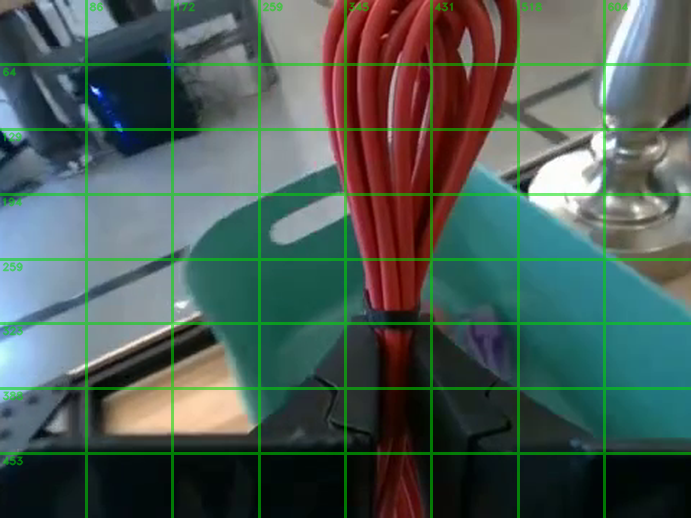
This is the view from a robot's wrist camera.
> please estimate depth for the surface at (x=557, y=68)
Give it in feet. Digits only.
8.1
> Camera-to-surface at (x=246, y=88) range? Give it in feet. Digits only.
9.6
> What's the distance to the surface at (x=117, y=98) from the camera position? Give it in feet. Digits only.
7.8
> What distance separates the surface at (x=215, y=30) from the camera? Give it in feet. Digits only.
9.0
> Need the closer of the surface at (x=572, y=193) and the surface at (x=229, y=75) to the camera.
surface at (x=572, y=193)
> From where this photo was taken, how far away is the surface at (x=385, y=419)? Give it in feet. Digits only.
0.3
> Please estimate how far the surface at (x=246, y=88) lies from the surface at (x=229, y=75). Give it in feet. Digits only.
0.5
